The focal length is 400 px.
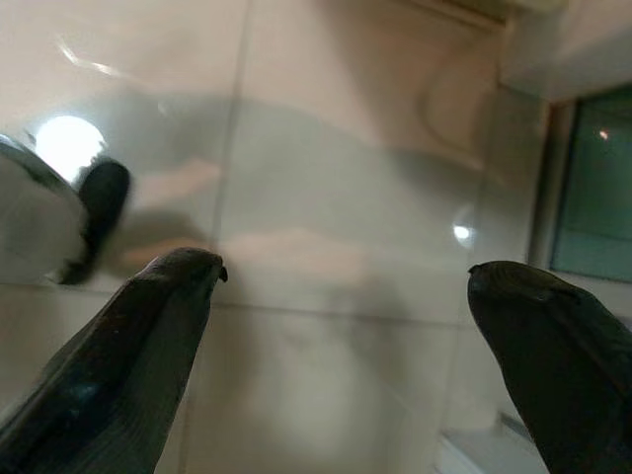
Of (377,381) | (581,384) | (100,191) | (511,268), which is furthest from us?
(377,381)

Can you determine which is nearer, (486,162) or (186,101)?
(186,101)

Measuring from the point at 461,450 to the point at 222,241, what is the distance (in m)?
0.64

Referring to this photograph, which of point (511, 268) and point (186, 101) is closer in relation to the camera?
point (511, 268)

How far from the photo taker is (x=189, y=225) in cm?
61.4

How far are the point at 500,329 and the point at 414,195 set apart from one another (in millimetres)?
754

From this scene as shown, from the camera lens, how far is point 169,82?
1.910 ft

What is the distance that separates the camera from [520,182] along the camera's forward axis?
2.777ft

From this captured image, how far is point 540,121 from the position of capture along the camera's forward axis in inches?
33.40

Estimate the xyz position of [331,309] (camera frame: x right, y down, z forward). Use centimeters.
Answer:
(2.7, 14.2, 74.0)

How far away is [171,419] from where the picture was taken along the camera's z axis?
0.247ft

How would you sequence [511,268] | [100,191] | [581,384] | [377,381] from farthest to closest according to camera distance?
[377,381]
[100,191]
[511,268]
[581,384]

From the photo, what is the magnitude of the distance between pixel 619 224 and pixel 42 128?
1.09 metres

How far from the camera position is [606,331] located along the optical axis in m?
0.07

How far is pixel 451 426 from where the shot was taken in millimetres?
851

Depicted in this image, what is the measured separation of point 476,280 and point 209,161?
56.4cm

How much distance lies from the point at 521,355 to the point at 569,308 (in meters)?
0.02

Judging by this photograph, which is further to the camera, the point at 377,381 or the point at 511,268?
the point at 377,381

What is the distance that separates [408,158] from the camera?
2.658ft

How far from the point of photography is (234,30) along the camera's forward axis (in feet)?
1.96

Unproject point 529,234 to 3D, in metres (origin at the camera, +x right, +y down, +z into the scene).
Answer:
(0.458, 0.004, 0.855)

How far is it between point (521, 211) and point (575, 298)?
0.87 metres

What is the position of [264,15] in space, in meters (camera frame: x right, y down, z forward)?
(-0.080, -0.332, 0.608)
